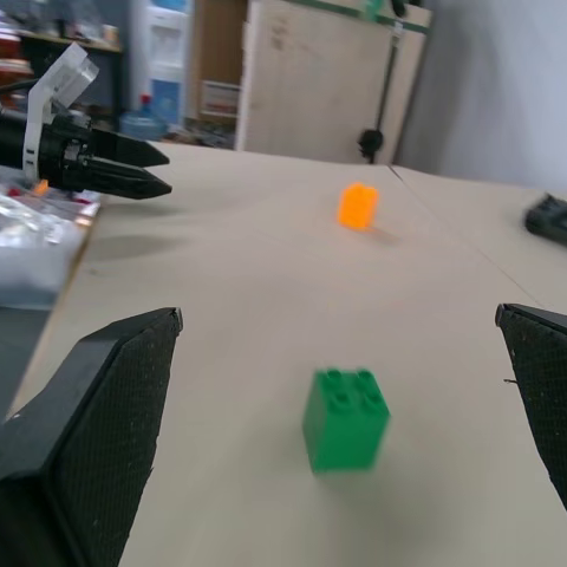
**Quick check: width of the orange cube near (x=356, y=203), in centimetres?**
4.0 centimetres

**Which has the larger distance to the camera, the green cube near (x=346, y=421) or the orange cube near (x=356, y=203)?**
The orange cube

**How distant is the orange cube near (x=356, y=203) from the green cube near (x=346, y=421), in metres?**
0.325 metres

